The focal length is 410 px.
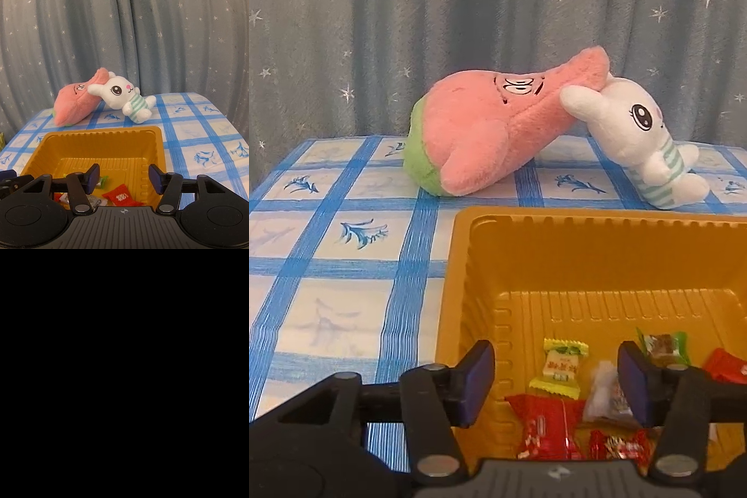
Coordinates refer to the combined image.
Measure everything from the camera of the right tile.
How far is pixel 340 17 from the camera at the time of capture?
1.714ft

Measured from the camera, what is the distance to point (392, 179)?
489 millimetres

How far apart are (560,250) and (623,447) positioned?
15.6cm

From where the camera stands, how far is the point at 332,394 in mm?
89

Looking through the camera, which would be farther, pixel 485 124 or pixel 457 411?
pixel 485 124

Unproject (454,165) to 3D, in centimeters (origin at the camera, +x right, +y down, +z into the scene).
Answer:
(-4.0, -7.5, 36.4)

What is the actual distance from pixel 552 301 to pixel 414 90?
461 mm

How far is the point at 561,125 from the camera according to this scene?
416 mm

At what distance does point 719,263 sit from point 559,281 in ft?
0.465

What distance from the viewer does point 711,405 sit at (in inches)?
3.18

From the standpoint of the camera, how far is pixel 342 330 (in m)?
0.297

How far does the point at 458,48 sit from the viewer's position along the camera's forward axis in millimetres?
617

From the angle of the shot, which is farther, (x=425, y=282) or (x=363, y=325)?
(x=425, y=282)

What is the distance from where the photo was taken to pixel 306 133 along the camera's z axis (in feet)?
2.116

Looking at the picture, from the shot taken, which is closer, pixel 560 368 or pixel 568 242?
pixel 560 368

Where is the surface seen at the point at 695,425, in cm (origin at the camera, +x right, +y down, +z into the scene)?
(3.7, 3.5, 6.7)

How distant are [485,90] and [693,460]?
40.3 cm
